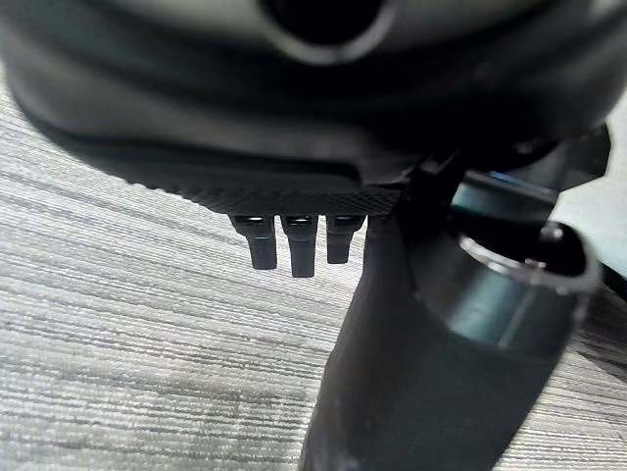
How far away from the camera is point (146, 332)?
0.222 meters

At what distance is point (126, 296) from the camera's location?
238mm

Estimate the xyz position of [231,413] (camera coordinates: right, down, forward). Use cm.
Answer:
(-6.5, 11.2, 20.4)

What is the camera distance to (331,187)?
0.226ft

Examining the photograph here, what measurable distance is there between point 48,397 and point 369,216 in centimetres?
20.5

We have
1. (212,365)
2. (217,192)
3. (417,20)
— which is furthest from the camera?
(212,365)

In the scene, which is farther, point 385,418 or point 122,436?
point 122,436

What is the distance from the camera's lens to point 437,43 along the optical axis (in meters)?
0.042

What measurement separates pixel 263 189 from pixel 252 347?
212mm

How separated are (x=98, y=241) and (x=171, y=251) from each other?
0.194 ft

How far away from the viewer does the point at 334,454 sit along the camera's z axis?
68mm

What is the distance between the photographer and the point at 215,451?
7.19 inches

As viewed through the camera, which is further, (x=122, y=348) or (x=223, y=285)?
(x=223, y=285)

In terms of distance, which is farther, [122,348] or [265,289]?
[265,289]

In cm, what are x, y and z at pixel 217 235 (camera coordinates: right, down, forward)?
(-13.0, -1.6, 35.7)

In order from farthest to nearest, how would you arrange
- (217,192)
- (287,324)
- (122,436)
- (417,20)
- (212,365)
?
(287,324) > (212,365) > (122,436) > (217,192) > (417,20)

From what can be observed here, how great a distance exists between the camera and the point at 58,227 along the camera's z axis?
0.854ft

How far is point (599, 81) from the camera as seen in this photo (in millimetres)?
47

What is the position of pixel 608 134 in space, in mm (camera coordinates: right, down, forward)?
(62, -25, 65)

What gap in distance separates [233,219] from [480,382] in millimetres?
105

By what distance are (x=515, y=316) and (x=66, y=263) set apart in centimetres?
30.3

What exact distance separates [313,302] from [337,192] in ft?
0.904

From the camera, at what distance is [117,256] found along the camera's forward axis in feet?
0.867
